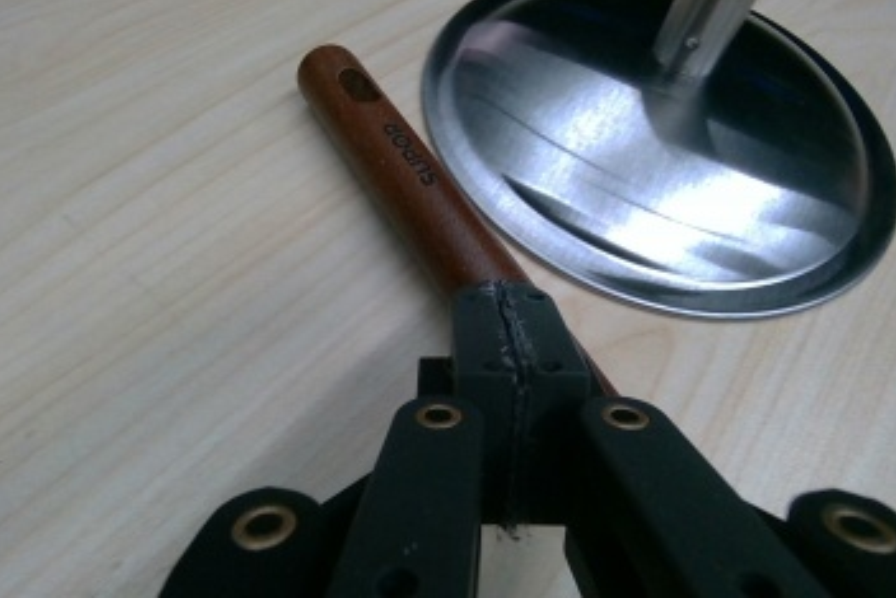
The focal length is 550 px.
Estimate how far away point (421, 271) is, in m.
0.137
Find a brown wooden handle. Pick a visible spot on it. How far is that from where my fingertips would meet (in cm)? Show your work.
Where the fingertips would meet: at (495, 329), depth ≈ 11.4 cm
Brown wooden handle: at (406, 179), depth ≈ 11.8 cm
Ahead = object depth - fingertip depth = 11.8 - 11.4 = 0.4 cm
Right of the fingertips ≈ -1.9 cm
Down from the fingertips ≈ -3.2 cm
Distance = √(ahead² + right² + down²) = √(0.4² + (-1.9)² + (-3.2)²) = 3.7 cm
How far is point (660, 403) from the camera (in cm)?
12.6
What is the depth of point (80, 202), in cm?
13.7
